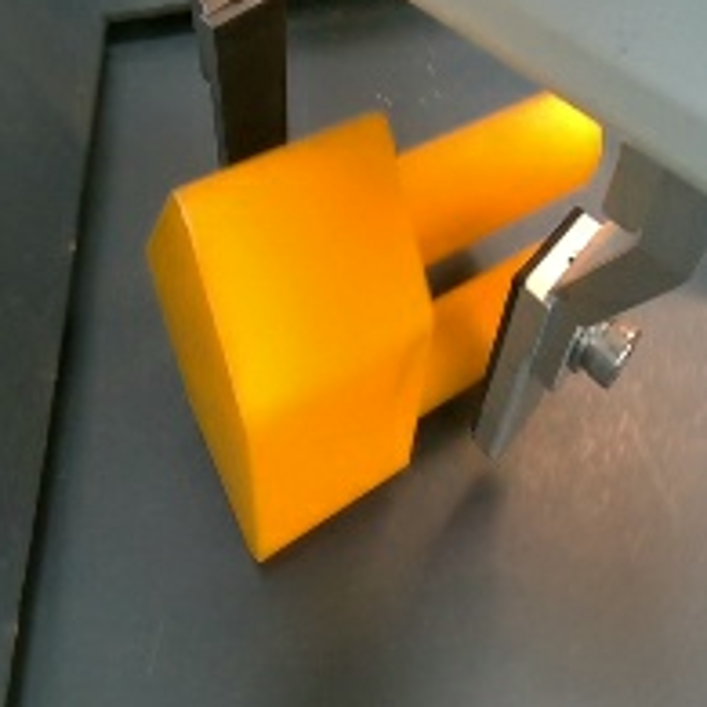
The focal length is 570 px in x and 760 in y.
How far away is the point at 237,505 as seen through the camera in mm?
124

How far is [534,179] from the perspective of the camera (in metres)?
0.131

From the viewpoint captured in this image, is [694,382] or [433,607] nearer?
[433,607]

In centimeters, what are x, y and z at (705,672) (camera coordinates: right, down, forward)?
(7.6, 5.2, 12.3)

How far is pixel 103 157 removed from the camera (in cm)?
20.7

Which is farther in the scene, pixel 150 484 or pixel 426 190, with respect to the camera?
pixel 150 484

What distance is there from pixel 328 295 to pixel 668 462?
0.102 m

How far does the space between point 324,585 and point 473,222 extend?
0.230 ft

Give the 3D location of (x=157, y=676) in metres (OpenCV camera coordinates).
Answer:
(-0.043, 0.053, 0.120)

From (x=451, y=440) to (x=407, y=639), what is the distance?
0.138ft

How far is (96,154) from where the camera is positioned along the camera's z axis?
20.8 cm

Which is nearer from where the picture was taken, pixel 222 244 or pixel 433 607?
pixel 222 244

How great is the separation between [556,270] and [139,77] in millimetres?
192

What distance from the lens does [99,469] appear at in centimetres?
14.5

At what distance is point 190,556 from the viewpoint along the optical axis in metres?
0.134

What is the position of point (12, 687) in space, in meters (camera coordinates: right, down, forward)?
(-0.075, 0.055, 0.118)

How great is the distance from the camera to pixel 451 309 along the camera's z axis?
0.138 meters

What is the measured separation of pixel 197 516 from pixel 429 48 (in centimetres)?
17.7

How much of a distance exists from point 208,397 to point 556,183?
87 millimetres

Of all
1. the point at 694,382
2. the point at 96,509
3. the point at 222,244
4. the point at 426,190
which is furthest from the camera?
the point at 694,382

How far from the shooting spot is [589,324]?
0.100 m

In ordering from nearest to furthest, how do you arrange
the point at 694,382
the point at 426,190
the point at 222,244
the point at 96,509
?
the point at 222,244 → the point at 426,190 → the point at 96,509 → the point at 694,382

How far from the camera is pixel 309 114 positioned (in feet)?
0.720
